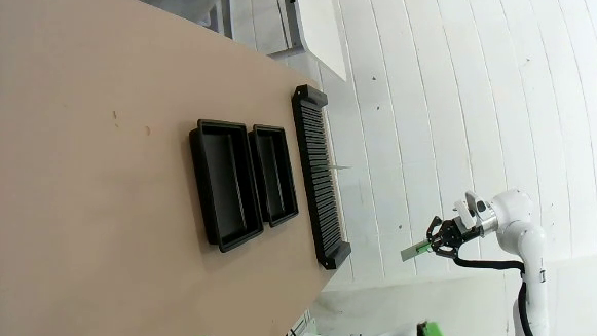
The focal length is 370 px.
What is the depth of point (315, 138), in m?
0.981
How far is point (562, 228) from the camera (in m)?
1.858
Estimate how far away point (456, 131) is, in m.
1.943
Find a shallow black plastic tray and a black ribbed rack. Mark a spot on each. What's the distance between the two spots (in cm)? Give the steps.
Shallow black plastic tray: pixel (220, 145), depth ≈ 57.4 cm
Black ribbed rack: pixel (332, 251), depth ≈ 100.6 cm
Offset in the image plane ≈ 27.3 cm
Depth offset = 100.6 - 57.4 = 43.2 cm
Straight-line distance = √(offset in the image plane² + depth offset²) = √(27.3² + 43.2²) = 51.1 cm
